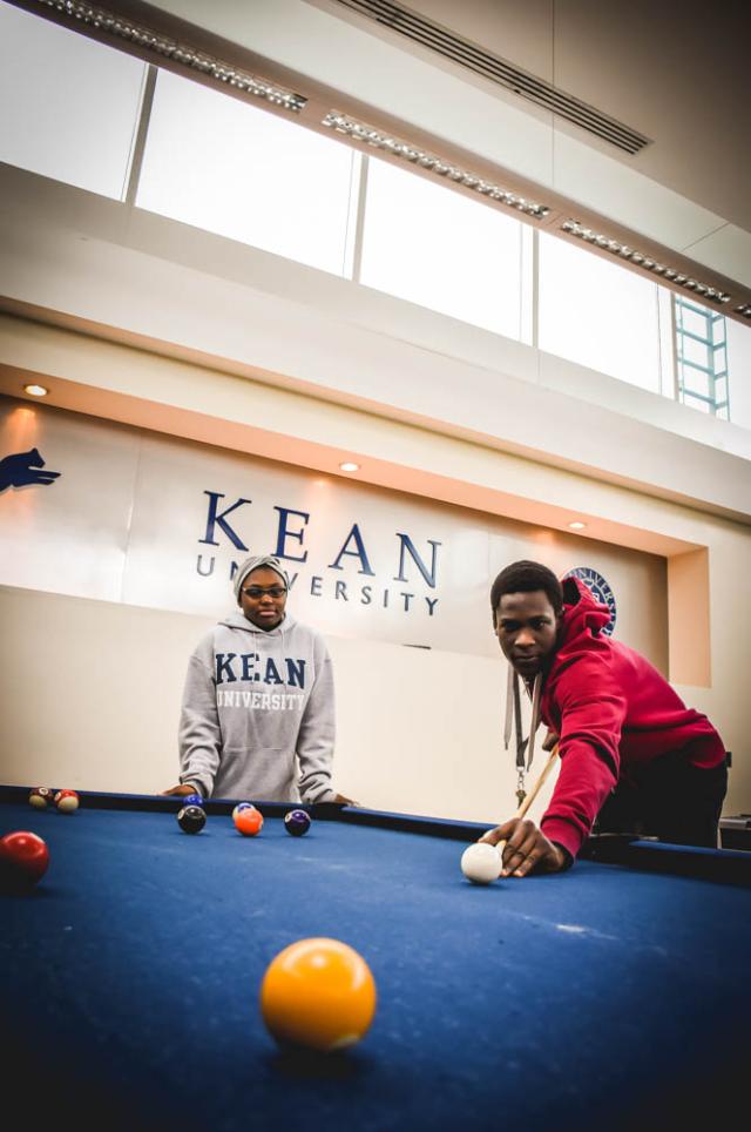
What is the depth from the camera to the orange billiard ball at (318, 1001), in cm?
61.2
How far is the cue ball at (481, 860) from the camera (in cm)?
143.8
